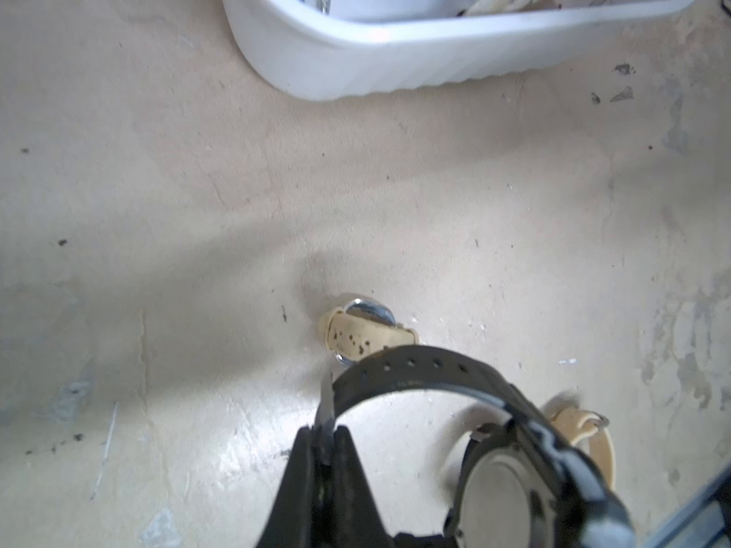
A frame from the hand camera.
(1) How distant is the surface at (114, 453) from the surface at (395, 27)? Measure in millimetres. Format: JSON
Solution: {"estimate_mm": 191}
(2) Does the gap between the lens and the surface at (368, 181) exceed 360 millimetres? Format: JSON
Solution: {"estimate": false}
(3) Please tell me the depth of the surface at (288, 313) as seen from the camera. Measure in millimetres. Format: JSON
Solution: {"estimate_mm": 151}
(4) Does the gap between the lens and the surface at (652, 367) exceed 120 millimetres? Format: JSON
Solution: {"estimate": true}
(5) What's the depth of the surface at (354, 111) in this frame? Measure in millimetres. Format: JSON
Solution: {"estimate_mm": 164}
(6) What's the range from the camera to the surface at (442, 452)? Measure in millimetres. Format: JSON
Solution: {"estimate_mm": 187}
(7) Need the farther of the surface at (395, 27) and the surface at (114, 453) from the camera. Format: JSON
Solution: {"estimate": "surface at (114, 453)"}
